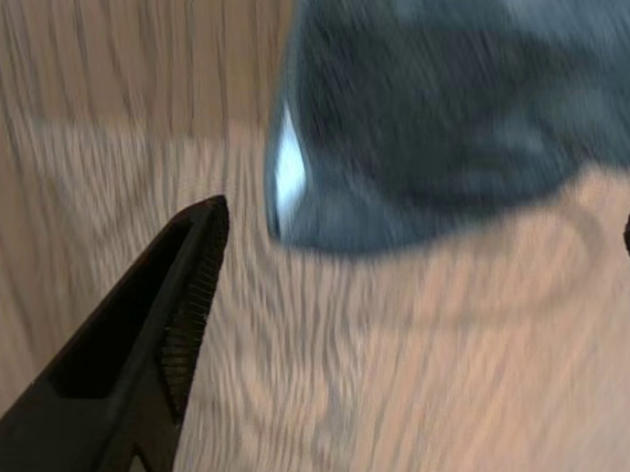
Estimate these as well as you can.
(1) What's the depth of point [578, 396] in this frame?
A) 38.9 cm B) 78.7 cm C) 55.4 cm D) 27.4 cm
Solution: D
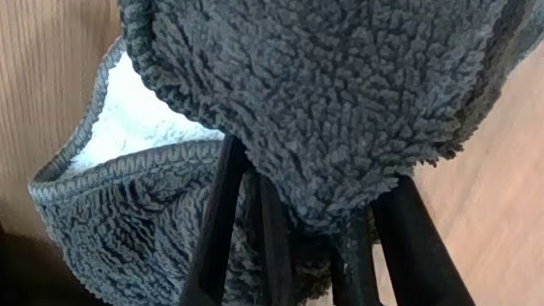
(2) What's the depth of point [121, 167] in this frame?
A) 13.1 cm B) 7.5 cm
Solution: A
